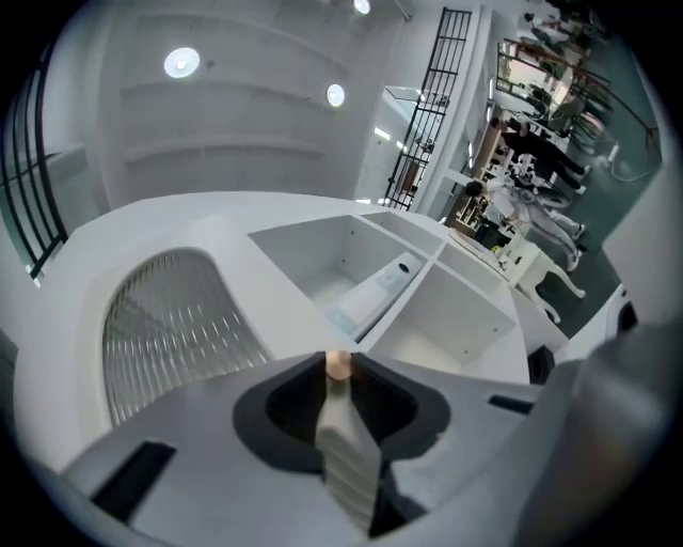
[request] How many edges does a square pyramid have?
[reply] Eight
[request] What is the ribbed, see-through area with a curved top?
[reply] It looks like a fluted clear panel set into the white furniture.
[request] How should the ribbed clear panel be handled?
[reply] Avoid pressing or knocking it hard, as it could crack or scratch if it is glass or plastic.
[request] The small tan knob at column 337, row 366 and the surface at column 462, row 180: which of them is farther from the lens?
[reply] the surface at column 462, row 180
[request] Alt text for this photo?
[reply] A fisheye view from a gripper shows a white cabinet with open compartments, with people in a large room behind it.
